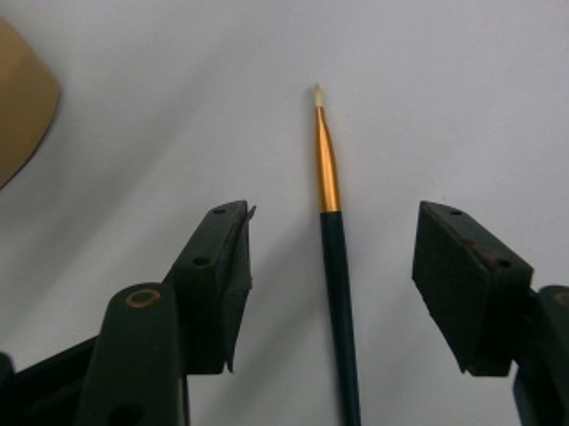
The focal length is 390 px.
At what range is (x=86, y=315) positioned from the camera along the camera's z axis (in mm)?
135

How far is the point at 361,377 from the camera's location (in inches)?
5.39

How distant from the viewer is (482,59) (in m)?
0.136

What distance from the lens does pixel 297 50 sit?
0.442 ft

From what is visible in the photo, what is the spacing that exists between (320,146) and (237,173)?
3.0 cm

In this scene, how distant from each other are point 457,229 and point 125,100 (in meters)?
0.114

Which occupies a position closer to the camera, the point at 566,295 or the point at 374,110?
the point at 566,295

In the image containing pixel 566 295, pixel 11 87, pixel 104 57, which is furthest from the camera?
pixel 104 57

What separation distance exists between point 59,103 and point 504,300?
0.475 ft

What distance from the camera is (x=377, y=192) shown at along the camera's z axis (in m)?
0.136

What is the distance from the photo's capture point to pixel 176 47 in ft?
0.440

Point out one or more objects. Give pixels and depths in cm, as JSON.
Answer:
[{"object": "thin paintbrush", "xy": [336, 267], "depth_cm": 13.2}]

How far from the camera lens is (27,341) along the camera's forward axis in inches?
5.30

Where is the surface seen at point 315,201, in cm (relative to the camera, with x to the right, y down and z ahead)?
(1.1, -0.4, 13.6)

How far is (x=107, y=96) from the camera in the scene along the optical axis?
134 mm

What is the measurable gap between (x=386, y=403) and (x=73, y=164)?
0.455ft

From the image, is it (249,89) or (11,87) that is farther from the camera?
(249,89)

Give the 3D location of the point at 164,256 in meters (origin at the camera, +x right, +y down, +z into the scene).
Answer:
(-0.041, 0.015, 0.135)
